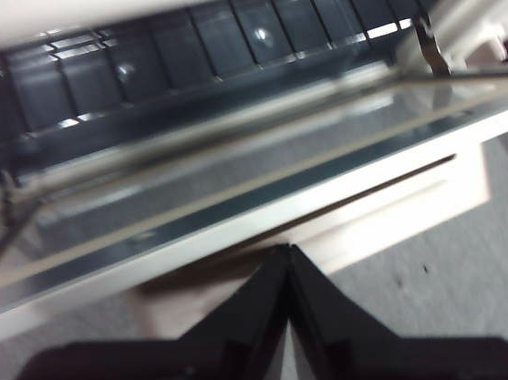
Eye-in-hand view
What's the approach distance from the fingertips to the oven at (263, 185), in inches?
0.4 inches.
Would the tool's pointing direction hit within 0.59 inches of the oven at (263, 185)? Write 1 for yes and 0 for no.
0
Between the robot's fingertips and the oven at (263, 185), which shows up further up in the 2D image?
The oven at (263, 185).
